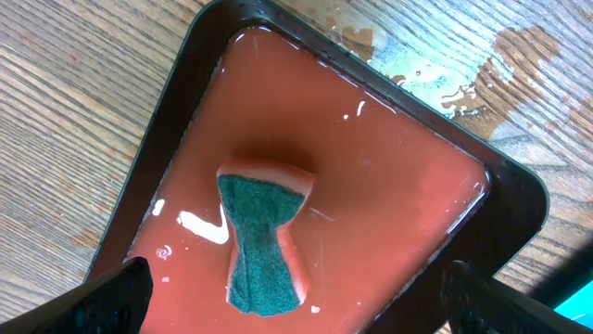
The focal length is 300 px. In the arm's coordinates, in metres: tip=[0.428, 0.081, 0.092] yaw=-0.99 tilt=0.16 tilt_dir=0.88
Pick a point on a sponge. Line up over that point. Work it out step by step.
Sponge: at (264, 186)
Spot straight below the gripper: (302, 192)
Offset right in the picture ≈ -0.019 m
Offset up in the picture ≈ 0.003 m
Picture right, in the arm's axes = (cos(yaw), sin(yaw)) = (cos(-0.99), sin(-0.99)) = (0.549, -0.836)
Picture up, in the arm's axes = (-sin(yaw), cos(yaw)) = (0.836, 0.549)
Move = offset right * picture right + offset up * picture up = -0.019 * (0.549, -0.836) + 0.003 * (0.836, 0.549) = (-0.008, 0.018) m
Goal = tip + move = (0.428, 0.081) + (-0.008, 0.018) = (0.420, 0.099) m
Length of the move = sqrt((-0.008)^2 + 0.018^2) = 0.01970 m
Lined up already (within 0.02 m)? 0.01970 < 0.02, so yes
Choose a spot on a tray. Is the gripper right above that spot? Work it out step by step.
Tray: at (505, 223)
Spot straight below the gripper: (302, 192)
Offset right in the picture ≈ 0.123 m
Offset up in the picture ≈ -0.024 m
Picture right, in the arm's axes = (cos(yaw), sin(yaw)) = (cos(-0.99), sin(-0.99)) = (0.549, -0.836)
Picture up, in the arm's axes = (-sin(yaw), cos(yaw)) = (0.836, 0.549)
Move = offset right * picture right + offset up * picture up = 0.123 * (0.549, -0.836) + (-0.024) * (0.836, 0.549) = (0.047, -0.116) m
Goal = tip + move = (0.428, 0.081) + (0.047, -0.116) = (0.475, -0.035) m
Length of the move = sqrt(0.047^2 + (-0.116)^2) = 0.125 m
Lined up (within 0.02 m)? 0.125 >= 0.02, so no
